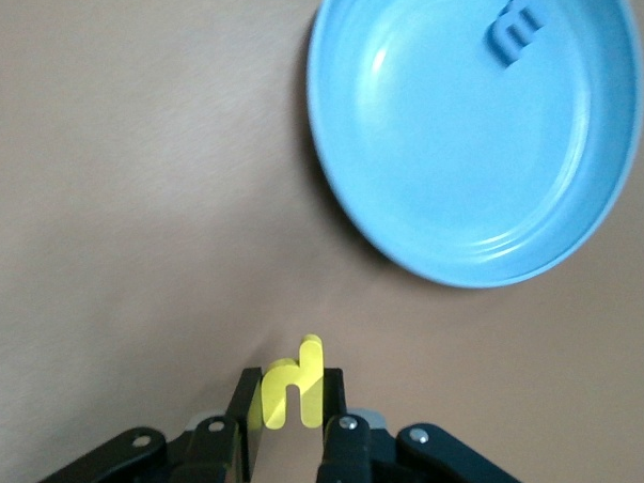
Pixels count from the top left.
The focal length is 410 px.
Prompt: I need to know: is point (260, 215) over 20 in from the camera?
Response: No.

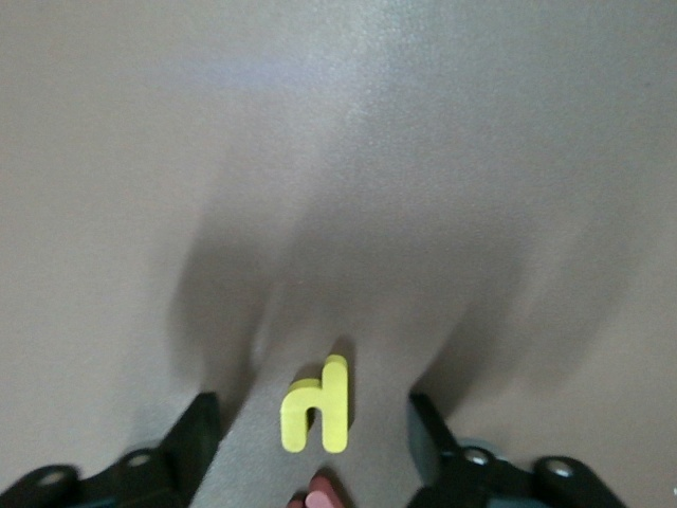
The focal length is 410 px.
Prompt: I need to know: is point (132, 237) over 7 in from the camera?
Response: No.

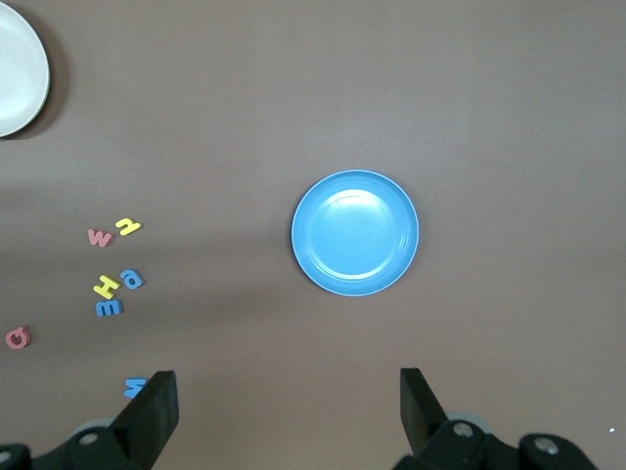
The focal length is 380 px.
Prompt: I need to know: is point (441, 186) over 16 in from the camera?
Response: Yes.

